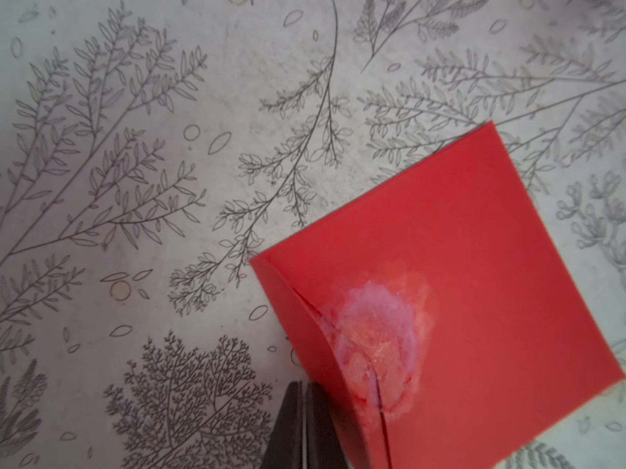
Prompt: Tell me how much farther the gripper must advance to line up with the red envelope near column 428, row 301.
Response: Approx. 1.8 centimeters

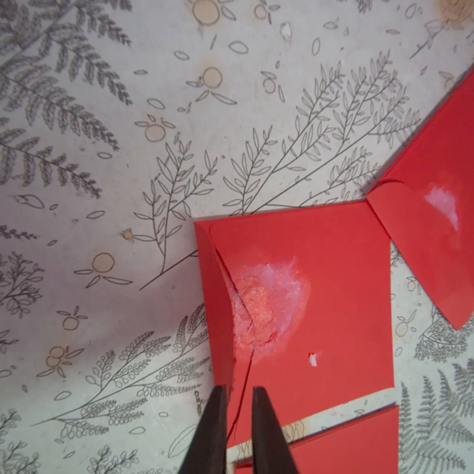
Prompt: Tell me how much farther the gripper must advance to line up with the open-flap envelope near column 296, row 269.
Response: Approx. 5.4 centimeters

